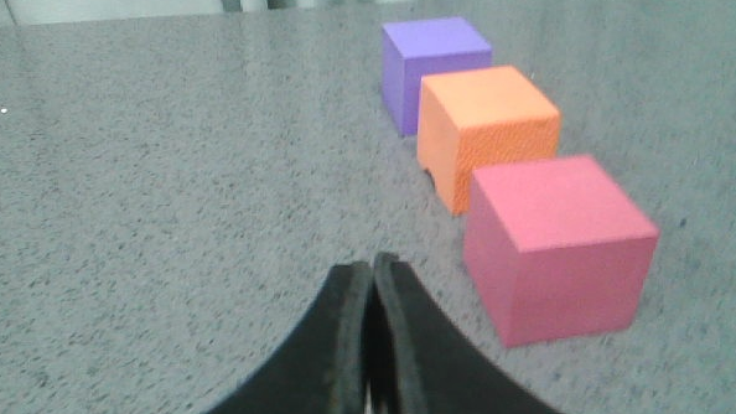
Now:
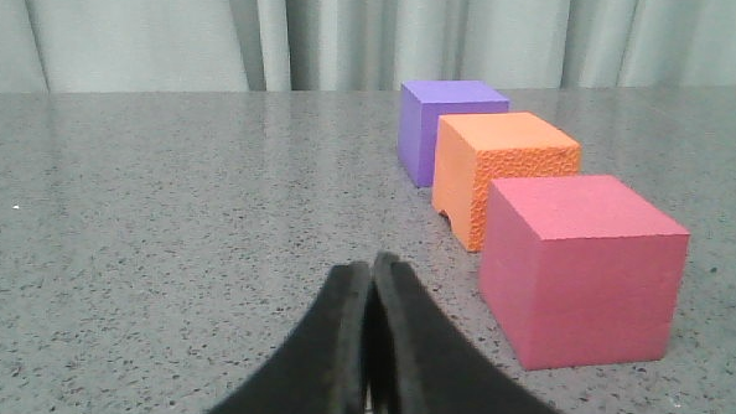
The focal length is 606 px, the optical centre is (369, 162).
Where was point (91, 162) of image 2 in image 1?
[73, 121]
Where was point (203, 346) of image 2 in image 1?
[210, 341]
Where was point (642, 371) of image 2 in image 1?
[610, 343]
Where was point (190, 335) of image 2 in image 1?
[197, 330]
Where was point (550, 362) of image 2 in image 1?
[527, 342]
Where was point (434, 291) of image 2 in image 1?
[421, 268]
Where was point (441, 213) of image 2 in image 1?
[426, 171]
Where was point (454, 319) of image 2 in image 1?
[440, 296]
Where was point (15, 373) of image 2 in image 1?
[42, 383]
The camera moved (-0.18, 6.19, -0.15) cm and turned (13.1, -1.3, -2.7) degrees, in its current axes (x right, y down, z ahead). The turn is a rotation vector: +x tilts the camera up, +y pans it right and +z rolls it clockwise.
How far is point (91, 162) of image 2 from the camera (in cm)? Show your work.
Same point in image 1: (73, 121)
Lens distortion: small
Corrected for the turn = (73, 121) rotated by (-13.1, 1.3, 2.7) degrees = (87, 246)
Shift in y = 246 - 162 = 84 px
Pixels from centre = 246 - 162 = 84 px
Depth = (focal length * move down - pixels from centre * move ahead) / shift = (606 * 6.19 - 84 * (-0.15)) / 84 = (3751.14 - (-12.6)) / 84 = 3763.74 / 84 = 44.8 cm
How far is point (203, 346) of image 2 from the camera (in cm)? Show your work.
Same point in image 1: (210, 341)
Lens distortion: small
Corrected for the turn = (210, 341) rotated by (-13.1, 1.3, 2.7) degrees = (197, 495)
Shift in y = 495 - 346 = 149 px
Pixels from centre = 495 - 162 = 333 px
Depth = (focal length * move down - pixels from centre * move ahead) / shift = (606 * 6.19 - 333 * (-0.15)) / 149 = (3751.14 - (-49.95)) / 149 = 3801.09 / 149 = 25.5 cm
